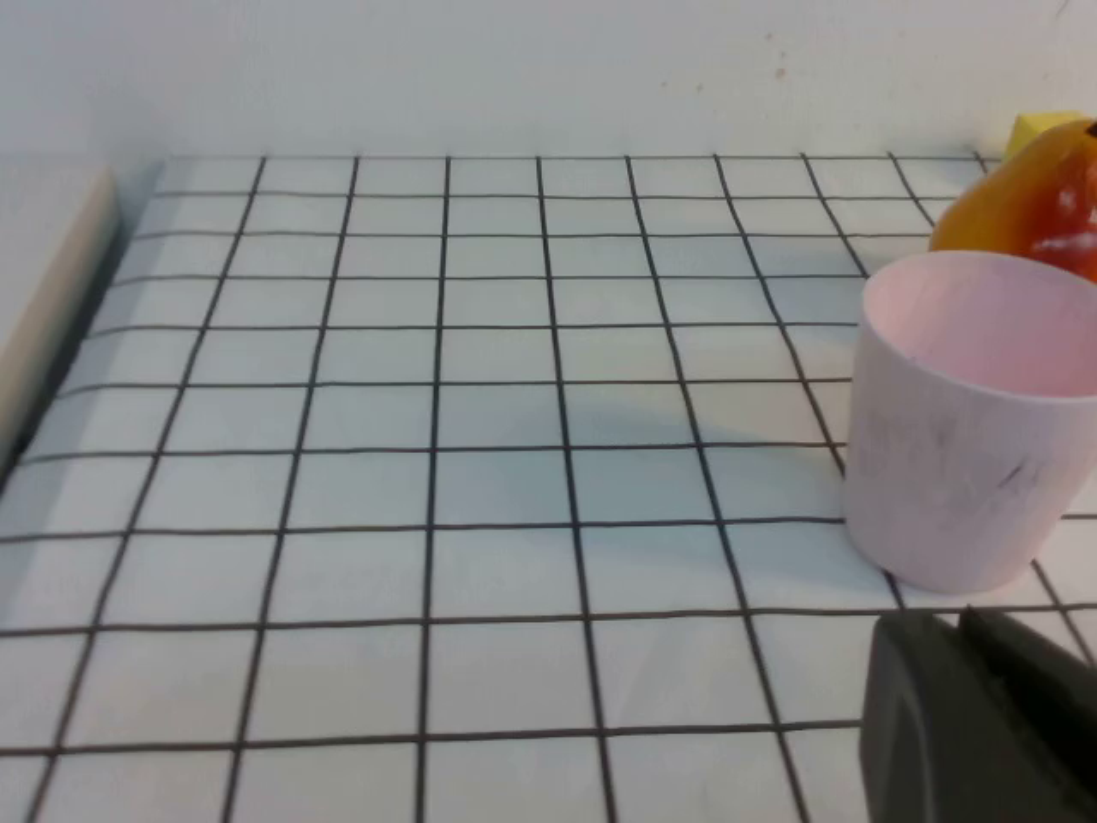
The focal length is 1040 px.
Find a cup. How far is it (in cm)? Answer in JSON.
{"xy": [971, 419], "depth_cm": 30.0}
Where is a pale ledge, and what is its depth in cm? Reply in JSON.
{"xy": [43, 297], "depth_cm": 50.6}
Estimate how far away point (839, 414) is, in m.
0.422
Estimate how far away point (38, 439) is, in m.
0.410
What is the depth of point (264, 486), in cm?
38.8
